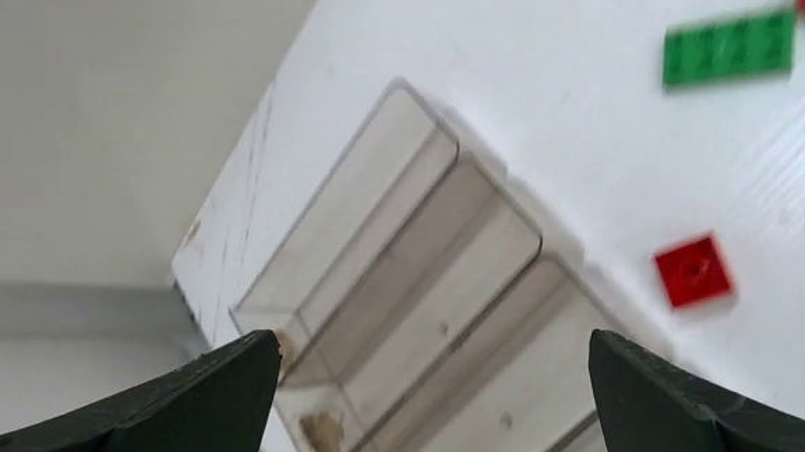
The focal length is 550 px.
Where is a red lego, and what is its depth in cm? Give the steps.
Position in the image: (694, 269)
Opposite edges: (682, 245), (703, 301)
Apparent span = √((703 - 682)² + (301 - 245)²) = 60 px
Real span ≈ 3.1 cm
Distance from the camera = focal length · real span / apparent span = 550 · 3.1 / 60 = 28.4 cm
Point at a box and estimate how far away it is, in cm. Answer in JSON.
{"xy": [419, 261], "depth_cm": 40.7}
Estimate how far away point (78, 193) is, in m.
0.486
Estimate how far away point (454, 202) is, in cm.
39.2
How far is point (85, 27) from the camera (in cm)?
40.0
